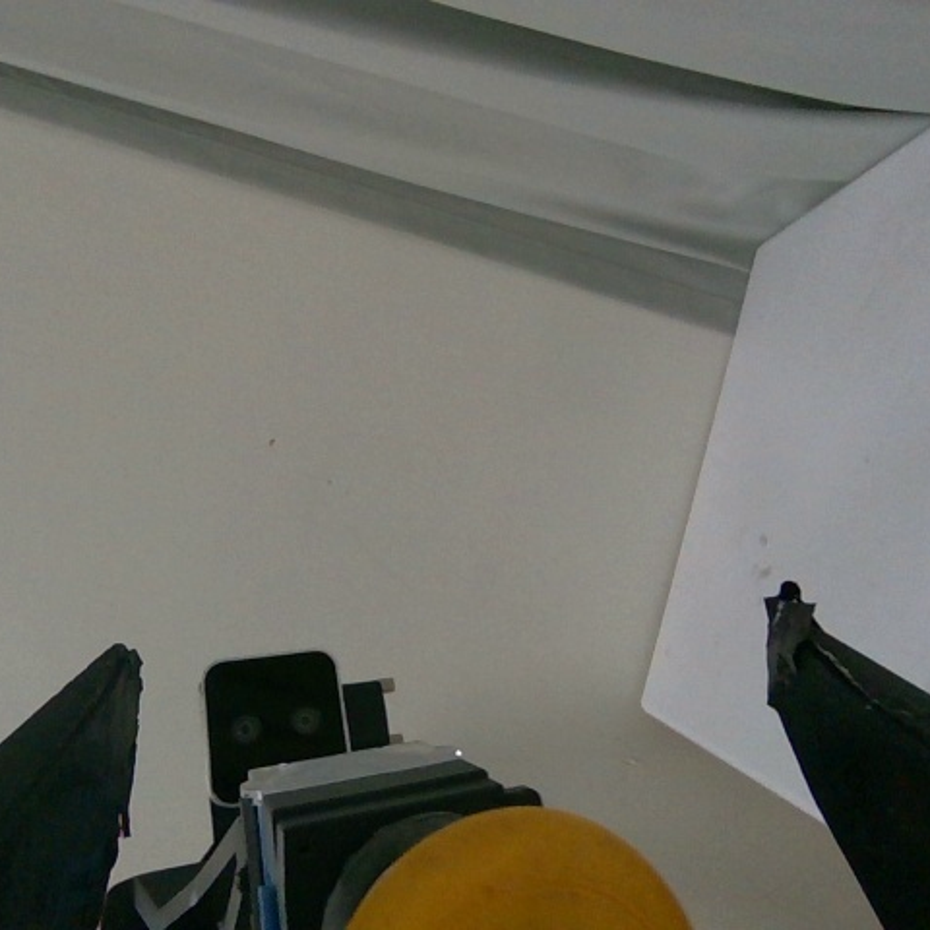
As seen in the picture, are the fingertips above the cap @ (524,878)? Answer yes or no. Yes.
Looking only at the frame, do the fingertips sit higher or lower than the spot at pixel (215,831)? Higher.
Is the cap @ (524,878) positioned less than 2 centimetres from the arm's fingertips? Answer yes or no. No.
